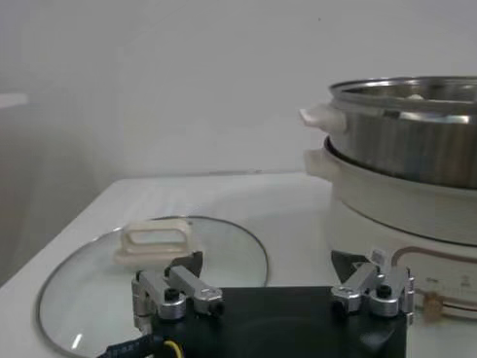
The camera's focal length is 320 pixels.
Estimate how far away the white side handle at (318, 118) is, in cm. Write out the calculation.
Actual size ≈ 4.9 cm
Edges: (301, 118), (346, 118)
Size in the image = 346 - 301 = 45 px
Distance = focal length · actual size / size in the image = 320 · 4.9 / 45 = 34.8 cm
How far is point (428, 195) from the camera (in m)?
0.285
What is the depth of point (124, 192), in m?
0.678
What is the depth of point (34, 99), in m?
0.688
